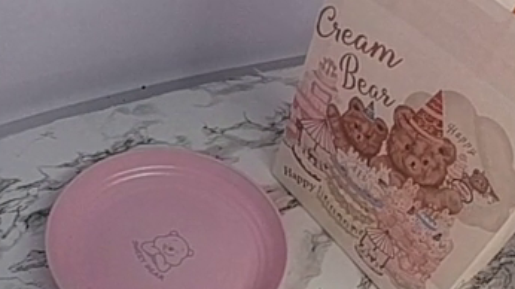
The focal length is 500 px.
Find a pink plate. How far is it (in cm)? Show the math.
Position in the image: (165, 246)
Opposite edges: (46, 246), (286, 246)
Size in pixels = 286 − 46 = 240 px
Physical size ≈ 19.6 cm
Depth = focal length × physical size ÷ size in pixels = 500 × 19.6 ÷ 240 = 40.8 cm
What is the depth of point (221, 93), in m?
0.58
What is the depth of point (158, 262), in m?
0.40
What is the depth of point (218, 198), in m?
0.46
